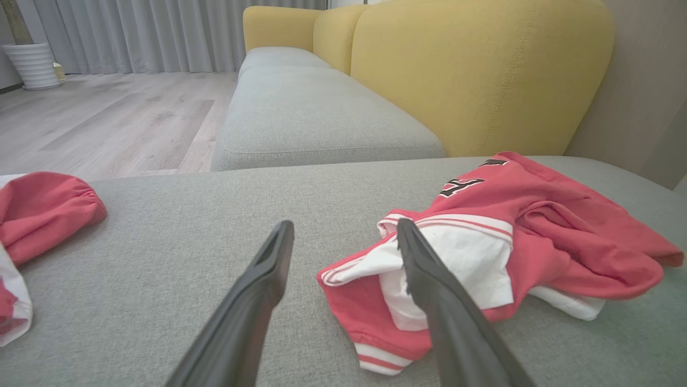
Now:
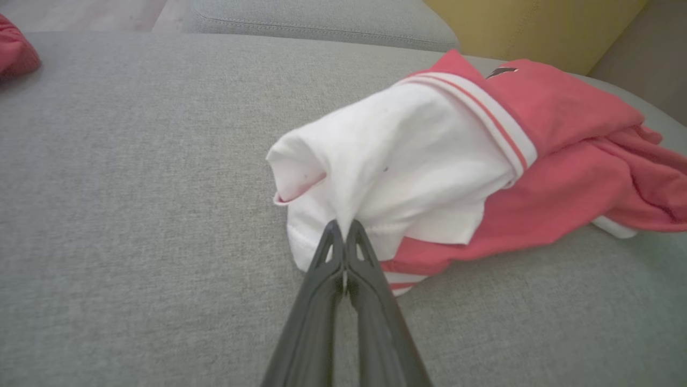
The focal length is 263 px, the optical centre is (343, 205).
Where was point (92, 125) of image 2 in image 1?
[143, 266]
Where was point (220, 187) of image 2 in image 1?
hidden
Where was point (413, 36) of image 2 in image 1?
[398, 144]
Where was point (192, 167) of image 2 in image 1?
[214, 297]
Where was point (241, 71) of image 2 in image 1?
[254, 207]
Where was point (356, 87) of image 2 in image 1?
[342, 210]
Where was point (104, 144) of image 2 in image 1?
[152, 282]
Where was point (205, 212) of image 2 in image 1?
hidden
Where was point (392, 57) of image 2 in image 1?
[375, 175]
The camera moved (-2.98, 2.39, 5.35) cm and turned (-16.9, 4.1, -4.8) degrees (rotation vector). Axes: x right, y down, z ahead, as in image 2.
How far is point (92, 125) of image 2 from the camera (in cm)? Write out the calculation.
Match in image 1: (143, 266)
Lens distortion: too large to triangulate
Estimated depth ≈ 15.9 cm
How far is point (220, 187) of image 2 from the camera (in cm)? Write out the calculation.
Match in image 1: hidden, so can't triangulate
Estimated depth ≈ 14.6 cm
